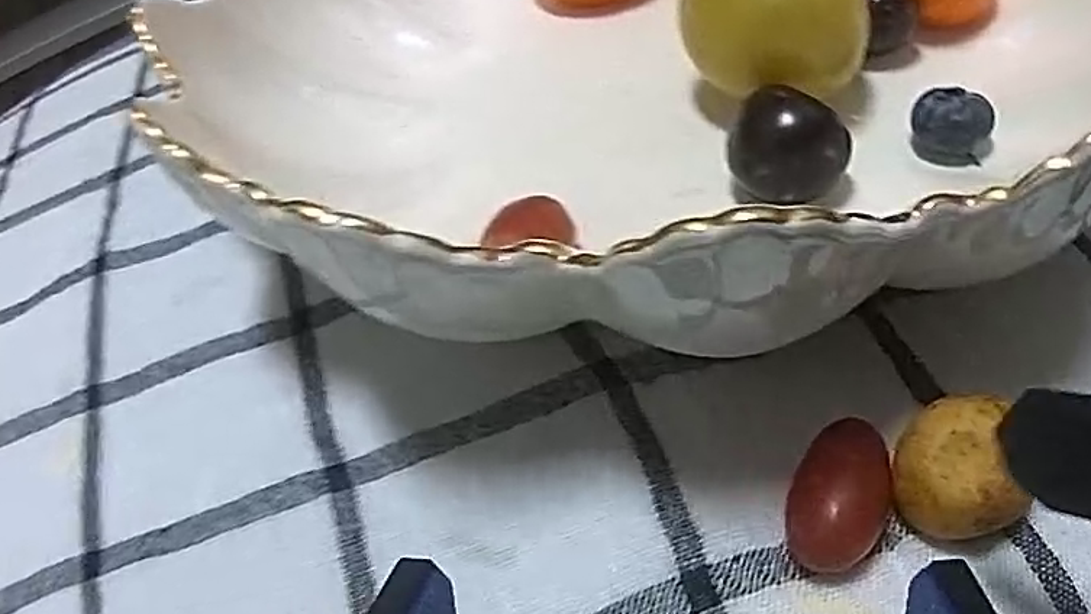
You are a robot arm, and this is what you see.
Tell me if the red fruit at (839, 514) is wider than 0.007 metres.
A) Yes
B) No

A

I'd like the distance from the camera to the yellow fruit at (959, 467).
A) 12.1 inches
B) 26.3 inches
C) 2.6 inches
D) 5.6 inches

D

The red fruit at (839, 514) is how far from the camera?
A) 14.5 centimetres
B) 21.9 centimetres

A

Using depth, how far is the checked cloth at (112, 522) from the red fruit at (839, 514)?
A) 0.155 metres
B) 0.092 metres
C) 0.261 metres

A

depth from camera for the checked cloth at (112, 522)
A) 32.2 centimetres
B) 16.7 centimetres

B

